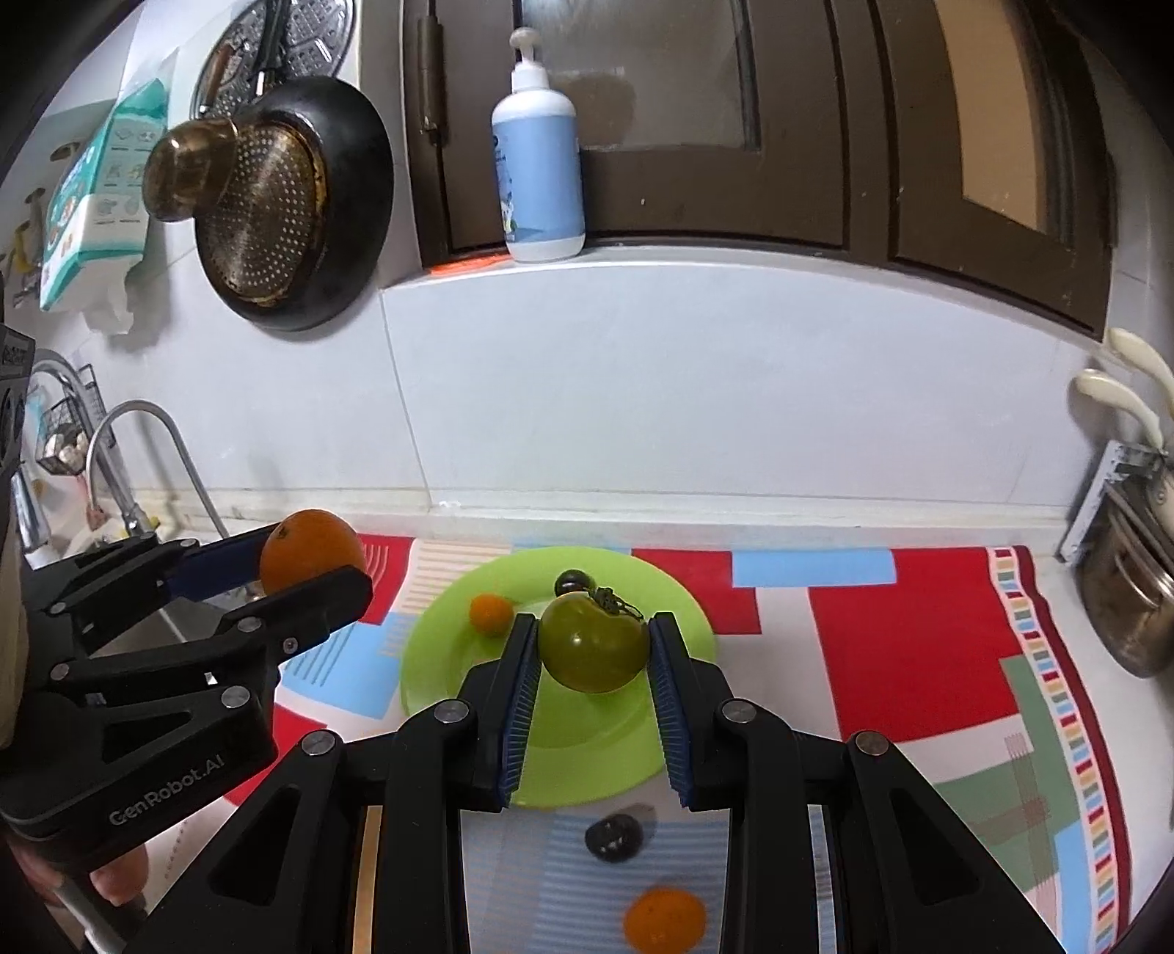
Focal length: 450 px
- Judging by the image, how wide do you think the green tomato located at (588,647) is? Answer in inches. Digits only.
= 1.1
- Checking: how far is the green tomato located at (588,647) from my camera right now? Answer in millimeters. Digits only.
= 106
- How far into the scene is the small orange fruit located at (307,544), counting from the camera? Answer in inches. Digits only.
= 5.0
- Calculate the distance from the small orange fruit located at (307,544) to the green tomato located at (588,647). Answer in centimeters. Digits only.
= 9.9
